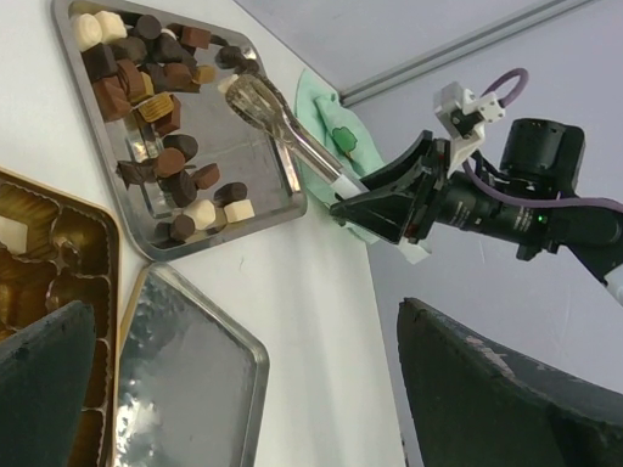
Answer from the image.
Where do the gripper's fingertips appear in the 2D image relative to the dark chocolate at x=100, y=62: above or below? Below.
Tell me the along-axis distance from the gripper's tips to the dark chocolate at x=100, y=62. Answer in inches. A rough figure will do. 13 inches.
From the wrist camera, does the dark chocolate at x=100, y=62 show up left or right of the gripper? Left.
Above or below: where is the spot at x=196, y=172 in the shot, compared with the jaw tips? Above.
